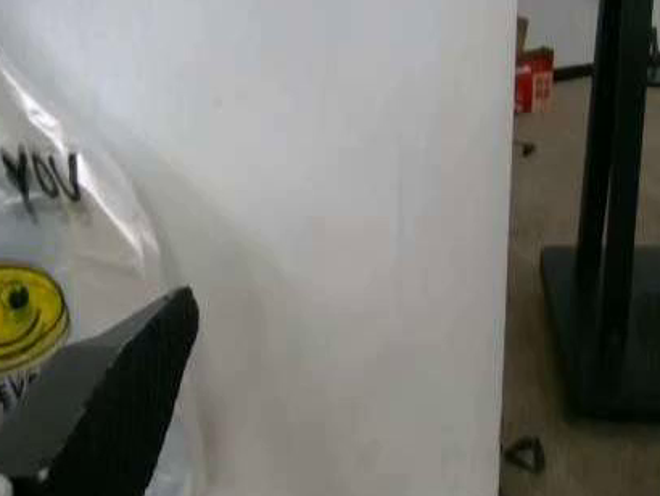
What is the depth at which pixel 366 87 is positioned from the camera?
1.632ft

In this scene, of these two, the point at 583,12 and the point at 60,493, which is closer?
the point at 60,493

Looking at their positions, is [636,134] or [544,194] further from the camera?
[544,194]

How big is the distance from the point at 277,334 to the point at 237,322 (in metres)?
0.042

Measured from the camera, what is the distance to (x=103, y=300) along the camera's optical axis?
1.513 feet

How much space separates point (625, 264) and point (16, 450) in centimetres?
94.7

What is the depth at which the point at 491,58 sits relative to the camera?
0.510m

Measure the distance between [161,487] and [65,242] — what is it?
0.193 meters

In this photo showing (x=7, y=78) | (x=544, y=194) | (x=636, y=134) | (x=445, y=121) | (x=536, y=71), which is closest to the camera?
(x=7, y=78)

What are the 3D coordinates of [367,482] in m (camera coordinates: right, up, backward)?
(0.046, -0.214, -0.619)

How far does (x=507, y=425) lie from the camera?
84.9 cm

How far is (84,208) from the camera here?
1.385 ft

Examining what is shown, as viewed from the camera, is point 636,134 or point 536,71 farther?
point 536,71

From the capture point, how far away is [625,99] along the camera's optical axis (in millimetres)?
811

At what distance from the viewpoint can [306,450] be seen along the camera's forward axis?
0.592 metres

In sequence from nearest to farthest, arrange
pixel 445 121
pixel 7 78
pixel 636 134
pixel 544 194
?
pixel 7 78
pixel 445 121
pixel 636 134
pixel 544 194

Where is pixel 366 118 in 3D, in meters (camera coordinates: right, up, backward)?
(0.035, 0.092, -0.505)

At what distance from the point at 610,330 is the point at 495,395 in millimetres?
387

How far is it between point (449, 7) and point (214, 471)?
0.438m

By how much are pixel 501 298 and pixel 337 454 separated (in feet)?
0.764

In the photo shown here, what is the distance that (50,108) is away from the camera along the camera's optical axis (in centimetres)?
41.6

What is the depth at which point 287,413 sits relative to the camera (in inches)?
22.64

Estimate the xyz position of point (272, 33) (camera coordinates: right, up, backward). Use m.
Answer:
(-0.049, 0.141, -0.473)
